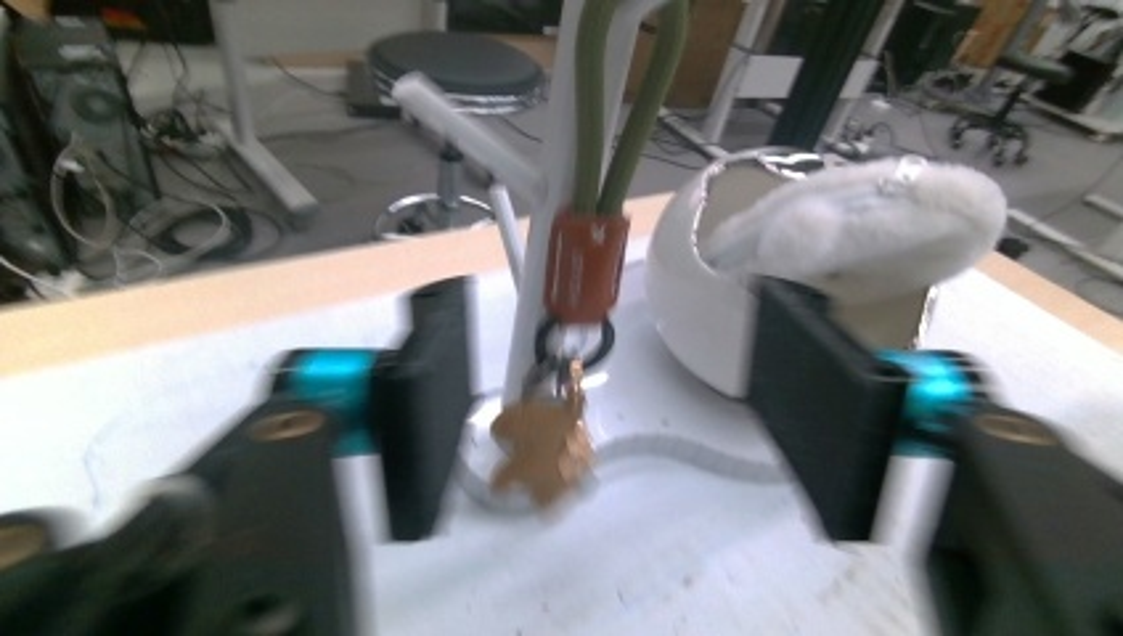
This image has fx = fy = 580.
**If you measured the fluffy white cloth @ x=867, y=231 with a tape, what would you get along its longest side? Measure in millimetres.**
Around 115 millimetres, longest side.

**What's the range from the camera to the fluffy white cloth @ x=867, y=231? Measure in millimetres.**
About 209 millimetres from the camera.

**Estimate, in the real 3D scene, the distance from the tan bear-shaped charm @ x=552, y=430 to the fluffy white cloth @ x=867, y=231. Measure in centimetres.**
roughly 13.5 centimetres

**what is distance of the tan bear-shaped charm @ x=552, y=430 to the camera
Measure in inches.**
Roughly 7.5 inches.

